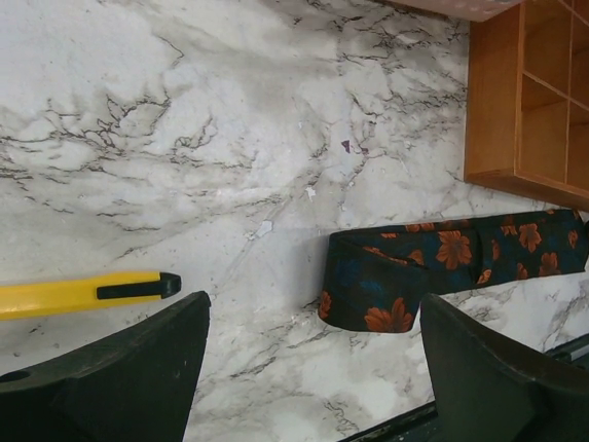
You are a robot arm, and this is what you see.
[INFO] the yellow handle @ (60,297) left/right of gripper: left
[INFO] camera range to the yellow handle @ (60,297) (centimetres): 17.9
